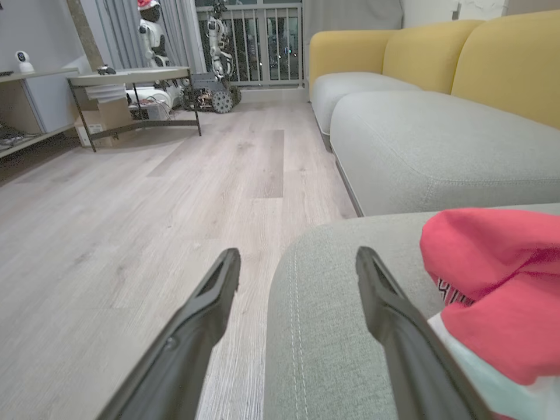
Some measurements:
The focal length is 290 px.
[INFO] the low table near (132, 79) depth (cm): 184
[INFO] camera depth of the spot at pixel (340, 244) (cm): 37
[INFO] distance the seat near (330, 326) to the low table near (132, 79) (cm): 207
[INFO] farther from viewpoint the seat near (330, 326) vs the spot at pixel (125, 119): spot at pixel (125, 119)
